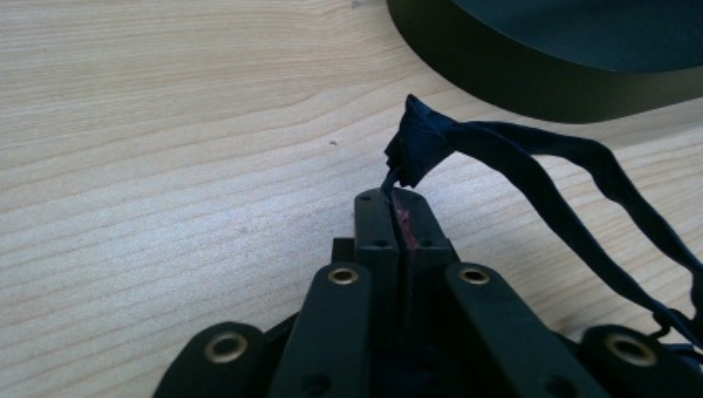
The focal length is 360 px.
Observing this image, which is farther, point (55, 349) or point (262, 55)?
point (262, 55)

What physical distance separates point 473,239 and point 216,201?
89 mm

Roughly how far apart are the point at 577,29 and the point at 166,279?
22.3 cm

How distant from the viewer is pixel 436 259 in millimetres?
77

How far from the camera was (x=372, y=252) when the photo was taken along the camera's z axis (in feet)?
0.25

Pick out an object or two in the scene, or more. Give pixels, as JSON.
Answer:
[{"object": "strap", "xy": [538, 169]}]

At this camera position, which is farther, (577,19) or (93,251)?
(577,19)

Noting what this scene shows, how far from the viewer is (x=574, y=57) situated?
0.578 feet

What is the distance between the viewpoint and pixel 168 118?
0.13 m

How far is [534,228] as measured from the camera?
131mm

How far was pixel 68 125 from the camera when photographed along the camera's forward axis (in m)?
0.12

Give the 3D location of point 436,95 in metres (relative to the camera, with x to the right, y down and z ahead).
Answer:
(0.037, -0.045, 0.156)

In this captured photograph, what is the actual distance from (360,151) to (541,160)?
7.5 cm

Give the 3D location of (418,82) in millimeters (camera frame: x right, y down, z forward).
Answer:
(29, -52, 158)

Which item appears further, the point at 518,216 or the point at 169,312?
the point at 518,216

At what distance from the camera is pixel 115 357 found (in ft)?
0.31

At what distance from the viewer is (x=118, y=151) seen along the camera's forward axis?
0.404 feet

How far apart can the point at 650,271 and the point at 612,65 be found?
0.11 m
